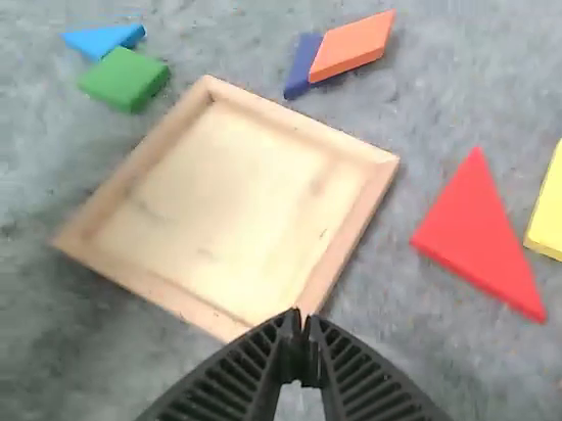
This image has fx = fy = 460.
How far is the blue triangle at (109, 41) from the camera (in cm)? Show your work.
Real span ≈ 4.4 cm
Edge pixels: (70, 47), (141, 38)
Span in the image = √((141 - 70)² + (47 - 38)²) = 72 px
Distance from the camera = focal length · real span / span in the image = 460 · 4.4 / 72 = 28.1 cm
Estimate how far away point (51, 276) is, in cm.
21.9
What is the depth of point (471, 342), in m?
0.20
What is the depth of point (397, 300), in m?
0.21
